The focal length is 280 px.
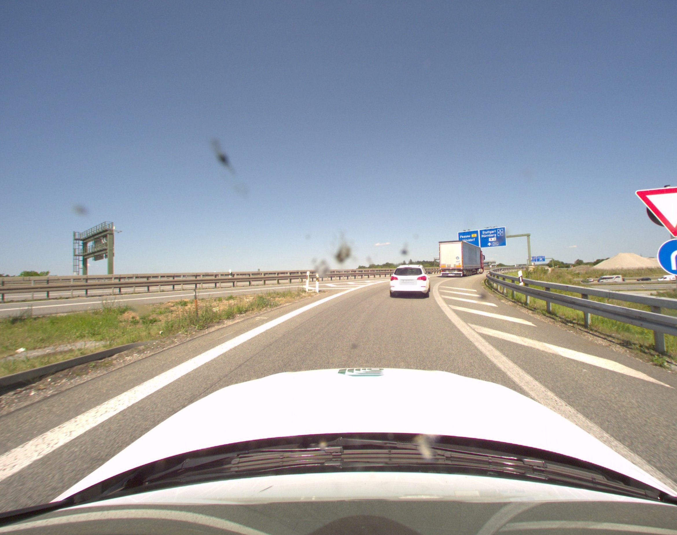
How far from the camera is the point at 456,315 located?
8088 mm

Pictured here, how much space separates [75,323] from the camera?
7.64 m

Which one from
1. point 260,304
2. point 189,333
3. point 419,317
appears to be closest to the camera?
point 189,333

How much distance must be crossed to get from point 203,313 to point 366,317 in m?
4.27

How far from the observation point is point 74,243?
54.4 meters

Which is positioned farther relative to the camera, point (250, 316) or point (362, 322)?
point (250, 316)

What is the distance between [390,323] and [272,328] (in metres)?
2.91

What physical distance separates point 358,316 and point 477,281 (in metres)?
18.8

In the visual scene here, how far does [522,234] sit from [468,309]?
56870 millimetres

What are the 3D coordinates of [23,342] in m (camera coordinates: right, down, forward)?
(-6.59, 1.54, 6.42)

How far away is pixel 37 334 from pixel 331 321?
6663 mm

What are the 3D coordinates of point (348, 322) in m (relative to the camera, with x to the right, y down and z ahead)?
(0.29, 1.42, 7.39)

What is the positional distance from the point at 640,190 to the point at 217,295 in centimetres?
1462

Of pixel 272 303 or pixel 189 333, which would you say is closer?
pixel 189 333

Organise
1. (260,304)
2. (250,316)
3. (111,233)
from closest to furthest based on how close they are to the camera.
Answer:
(250,316)
(260,304)
(111,233)

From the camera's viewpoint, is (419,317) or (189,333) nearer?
(189,333)

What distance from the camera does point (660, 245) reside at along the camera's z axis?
529cm

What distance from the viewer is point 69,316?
8.14 metres

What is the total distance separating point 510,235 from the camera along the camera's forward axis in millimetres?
55940

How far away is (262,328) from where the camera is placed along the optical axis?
21.8 feet

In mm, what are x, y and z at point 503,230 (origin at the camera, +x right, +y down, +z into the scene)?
(34888, -7661, 56569)

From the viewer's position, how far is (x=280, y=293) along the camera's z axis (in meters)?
13.6

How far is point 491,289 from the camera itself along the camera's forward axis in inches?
624
